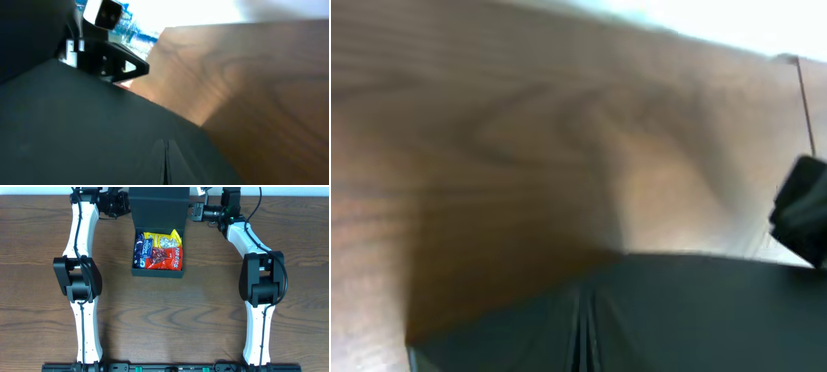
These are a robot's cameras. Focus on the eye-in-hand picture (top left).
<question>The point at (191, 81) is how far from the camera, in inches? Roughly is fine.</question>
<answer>~16 inches</answer>
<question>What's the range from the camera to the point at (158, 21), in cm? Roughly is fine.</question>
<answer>~88 centimeters</answer>
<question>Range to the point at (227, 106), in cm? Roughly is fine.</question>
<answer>~28 centimeters</answer>
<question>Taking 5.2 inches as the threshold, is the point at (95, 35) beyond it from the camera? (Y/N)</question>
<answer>Y</answer>
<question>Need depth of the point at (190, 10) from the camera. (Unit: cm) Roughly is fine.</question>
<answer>~52 centimeters</answer>
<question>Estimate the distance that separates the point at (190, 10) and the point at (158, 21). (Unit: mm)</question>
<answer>~391 millimeters</answer>
